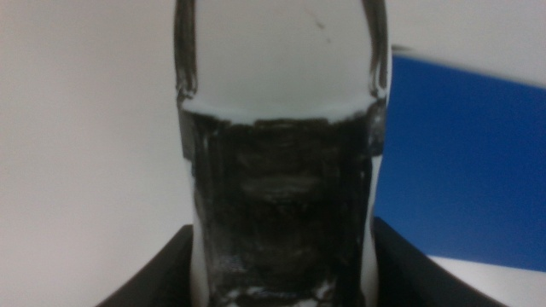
closer one? the deep blue mat near <461, 162> / the shoe near <281, 196> -> shoe
Tell me the distance from the viewpoint to the point at <139, 19>. In centimetres, please. Just the number. -> 16.4
whether the point at <188, 123> is farther from the viewer than the point at <67, 187> -> no
